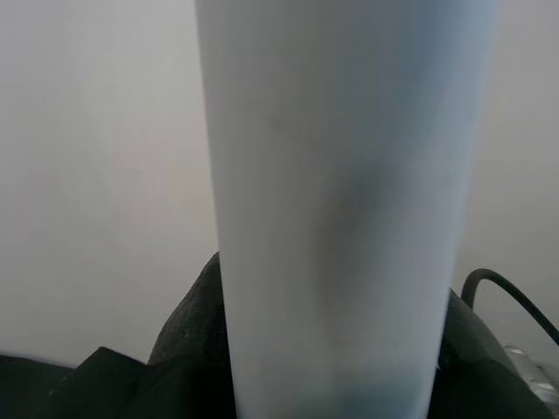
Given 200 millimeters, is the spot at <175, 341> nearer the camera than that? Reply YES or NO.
YES.
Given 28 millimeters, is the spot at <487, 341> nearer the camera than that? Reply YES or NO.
NO.
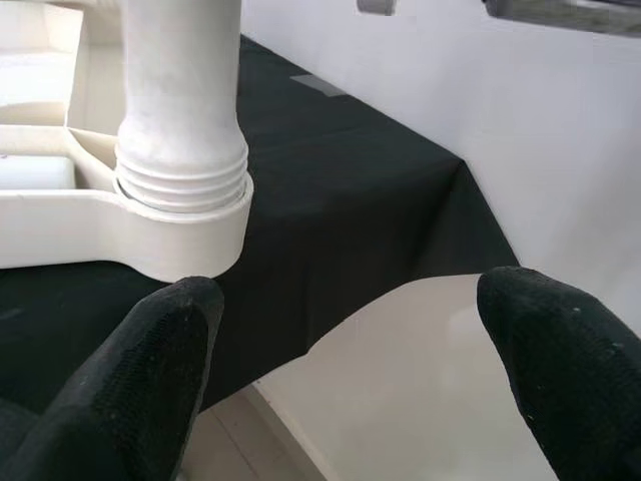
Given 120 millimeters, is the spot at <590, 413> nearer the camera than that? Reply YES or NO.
YES.
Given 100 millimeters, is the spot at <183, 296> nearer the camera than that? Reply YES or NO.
YES.
